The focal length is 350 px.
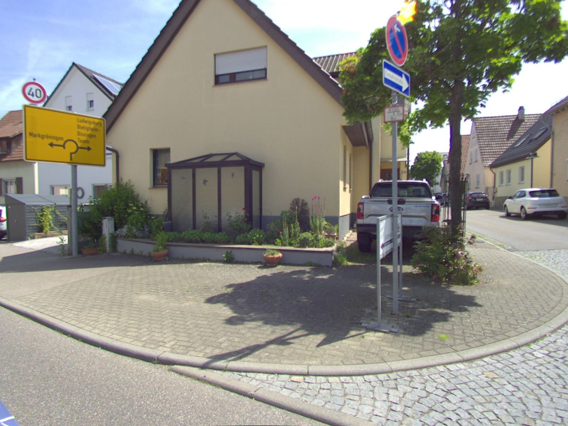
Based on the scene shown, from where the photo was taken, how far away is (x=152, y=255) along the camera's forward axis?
9.36 metres

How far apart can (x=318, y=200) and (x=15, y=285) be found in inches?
296

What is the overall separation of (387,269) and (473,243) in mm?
1558

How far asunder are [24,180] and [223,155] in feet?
73.2

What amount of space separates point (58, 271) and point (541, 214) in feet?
68.5

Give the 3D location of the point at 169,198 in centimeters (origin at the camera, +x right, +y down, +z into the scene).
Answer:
(-376, -48, 1138)

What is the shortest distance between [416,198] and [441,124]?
197 cm

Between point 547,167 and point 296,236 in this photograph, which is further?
point 547,167

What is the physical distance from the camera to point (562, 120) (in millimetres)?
22817

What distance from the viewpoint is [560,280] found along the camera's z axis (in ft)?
21.4

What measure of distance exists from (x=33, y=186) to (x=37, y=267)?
20.0 metres

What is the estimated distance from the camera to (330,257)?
7358mm

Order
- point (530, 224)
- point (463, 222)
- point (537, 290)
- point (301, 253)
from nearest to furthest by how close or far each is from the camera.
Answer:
point (537, 290) < point (463, 222) < point (301, 253) < point (530, 224)

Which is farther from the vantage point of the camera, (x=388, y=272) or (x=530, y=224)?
(x=530, y=224)

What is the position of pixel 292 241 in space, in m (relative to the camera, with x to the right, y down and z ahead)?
(0.19, 0.66, 8.33)

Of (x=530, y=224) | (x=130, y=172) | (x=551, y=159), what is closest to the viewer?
(x=130, y=172)

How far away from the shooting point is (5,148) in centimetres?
2663

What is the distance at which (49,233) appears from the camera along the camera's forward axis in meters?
15.3

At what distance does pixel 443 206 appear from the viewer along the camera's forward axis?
304 inches

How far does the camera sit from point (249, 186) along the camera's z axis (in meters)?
10.7

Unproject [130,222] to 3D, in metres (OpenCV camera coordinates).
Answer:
(-4.62, 0.28, 10.35)

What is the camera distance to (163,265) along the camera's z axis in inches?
326

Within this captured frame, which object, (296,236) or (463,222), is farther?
(296,236)
